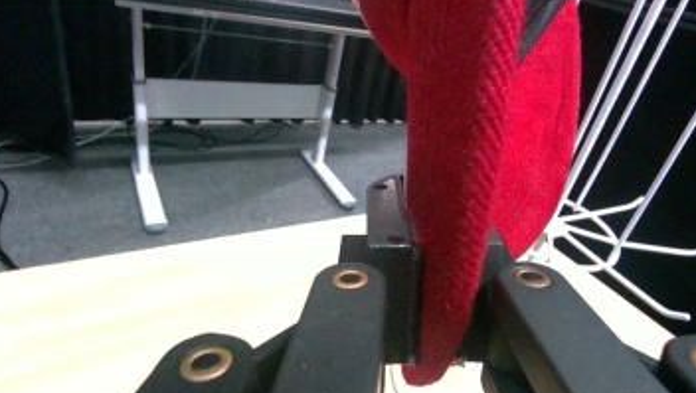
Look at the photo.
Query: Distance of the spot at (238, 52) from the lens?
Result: 1.95 m
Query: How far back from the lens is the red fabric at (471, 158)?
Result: 0.07 m
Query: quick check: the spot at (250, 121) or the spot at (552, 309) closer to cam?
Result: The spot at (552, 309)
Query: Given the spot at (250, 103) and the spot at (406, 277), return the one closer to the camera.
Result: The spot at (406, 277)
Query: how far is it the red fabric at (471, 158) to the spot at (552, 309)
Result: 0.03 m
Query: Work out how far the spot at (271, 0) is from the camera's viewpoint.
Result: 1.07 m
